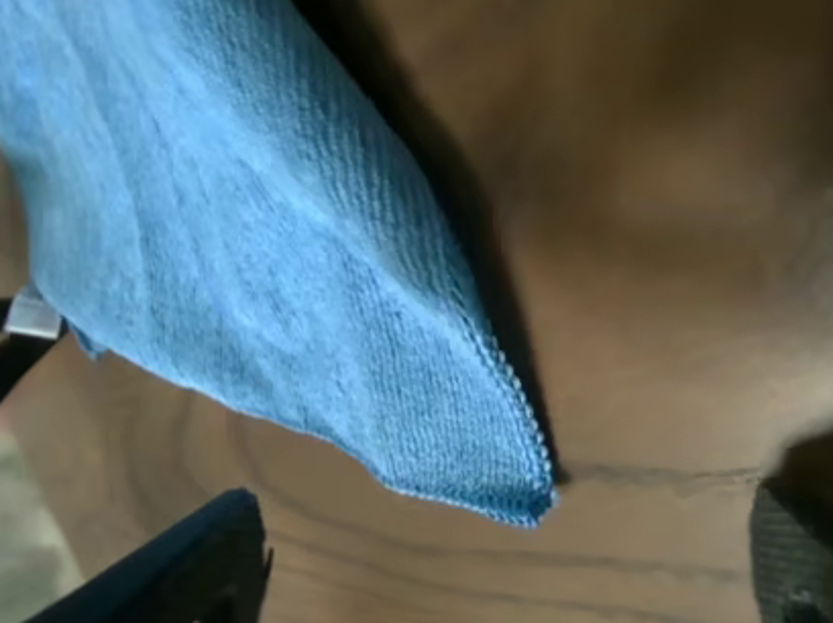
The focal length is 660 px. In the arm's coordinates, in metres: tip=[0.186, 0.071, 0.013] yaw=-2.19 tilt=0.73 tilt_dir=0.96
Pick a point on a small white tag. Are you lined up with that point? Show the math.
Small white tag: pixel (35, 320)
Spot straight below the gripper: (600, 443)
Error right in the picture ~ -0.287 m
Error up in the picture ~ -0.069 m (measured parallel to the ground, though from here the point appears above the landing spot)
Picture right, in the arm's axes = (cos(yaw), sin(yaw)) = (cos(-2.19), sin(-2.19)) = (-0.580, -0.814)
Picture up, in the arm's axes = (-sin(yaw), cos(yaw)) = (0.814, -0.580)
Move = error right * picture right + error up * picture up = -0.287 * (-0.580, -0.814) + (-0.069) * (0.814, -0.580) = (0.110, 0.274) m
Goal = tip + move = (0.186, 0.071) + (0.110, 0.274) = (0.296, 0.345) m
Distance to move = sqrt(0.110**2 + 0.274**2) = 0.295 m
Lined up (within 0.02 m)? 0.295 >= 0.02, so no
